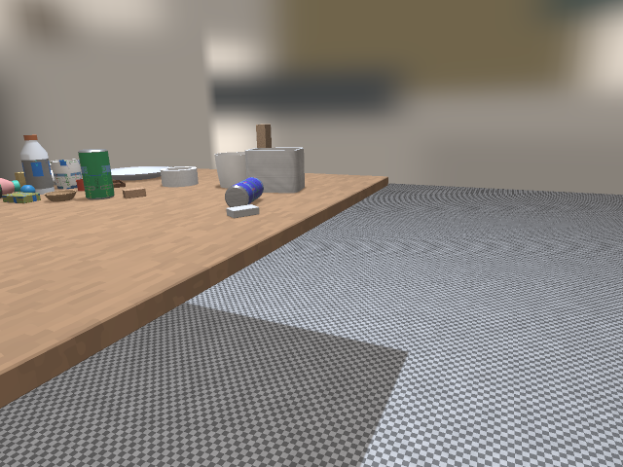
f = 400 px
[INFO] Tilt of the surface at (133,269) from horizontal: 0°
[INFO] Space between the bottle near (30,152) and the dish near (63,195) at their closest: 11cm
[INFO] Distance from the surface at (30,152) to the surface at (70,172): 12cm
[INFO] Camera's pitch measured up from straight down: 74°
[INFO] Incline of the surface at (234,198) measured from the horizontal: 90°
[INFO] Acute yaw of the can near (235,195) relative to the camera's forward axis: 8°
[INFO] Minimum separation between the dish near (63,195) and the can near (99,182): 2cm
